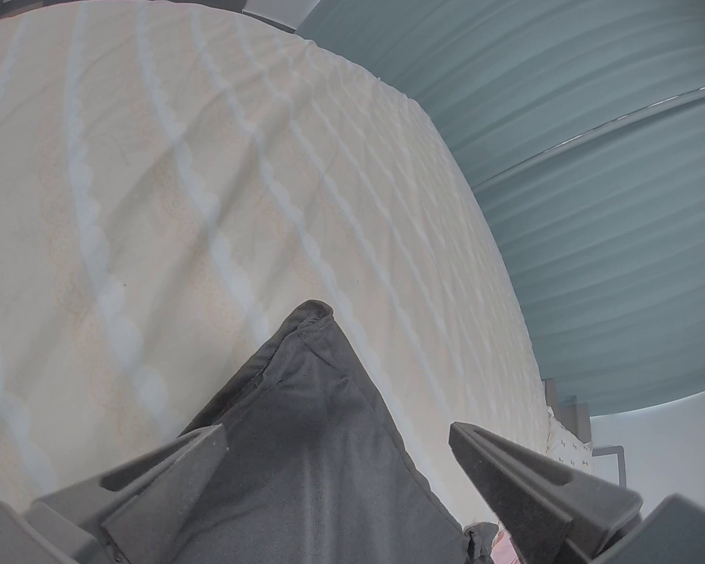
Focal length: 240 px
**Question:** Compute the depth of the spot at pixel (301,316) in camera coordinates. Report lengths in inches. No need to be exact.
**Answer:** The camera is 7 inches from the spot at pixel (301,316).

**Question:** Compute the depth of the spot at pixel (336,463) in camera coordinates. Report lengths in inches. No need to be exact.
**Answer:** The camera is 6 inches from the spot at pixel (336,463).

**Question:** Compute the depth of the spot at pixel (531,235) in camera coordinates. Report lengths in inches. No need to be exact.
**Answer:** The camera is 44 inches from the spot at pixel (531,235).

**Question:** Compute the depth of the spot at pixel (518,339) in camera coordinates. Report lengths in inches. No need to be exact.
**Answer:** The camera is 30 inches from the spot at pixel (518,339).

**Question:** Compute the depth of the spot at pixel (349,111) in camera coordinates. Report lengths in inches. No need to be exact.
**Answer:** The camera is 15 inches from the spot at pixel (349,111).

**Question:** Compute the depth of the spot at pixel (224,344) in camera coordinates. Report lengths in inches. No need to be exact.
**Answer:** The camera is 5 inches from the spot at pixel (224,344).

